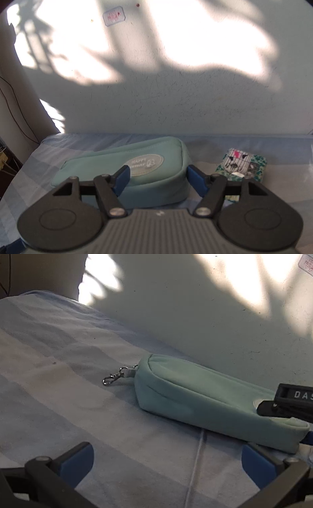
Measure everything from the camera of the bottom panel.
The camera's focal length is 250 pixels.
How do the spot at (191, 379) and the spot at (85, 259) compare, which is closer to the camera?
A) the spot at (85, 259) B) the spot at (191, 379)
Answer: B) the spot at (191, 379)
Can you tell how far the blue striped bedsheet at (5, 373) is from the camera?
A) 21.7 cm B) 10.2 cm C) 4.8 cm
Answer: A) 21.7 cm
The spot at (49, 295) — depth?
A) 288.2 cm B) 76.8 cm C) 39.7 cm D) 148.8 cm
Answer: C) 39.7 cm
Tell me which of the spot at (269, 460) and the spot at (5, 306) is more distant from the lens.
A) the spot at (269, 460) B) the spot at (5, 306)
Answer: B) the spot at (5, 306)
Measure the blue striped bedsheet at (5, 373) to the spot at (145, 312), straight line.
A) 13.8 cm B) 42.9 cm C) 75.8 cm D) 24.3 cm
Answer: D) 24.3 cm
How far are the spot at (269, 460) and the spot at (191, 379) from each other?
A) 15.7 cm B) 24.1 cm C) 6.7 cm D) 10.2 cm
Answer: A) 15.7 cm
Tell me how far into the scene the spot at (145, 312) sits, measured from the camera.
A) 82.2 cm B) 39.3 cm
Answer: B) 39.3 cm
How far from the spot at (85, 259) is the spot at (49, 295)?
A) 8.9 cm B) 2.5 cm C) 4.7 cm D) 16.9 cm
Answer: A) 8.9 cm
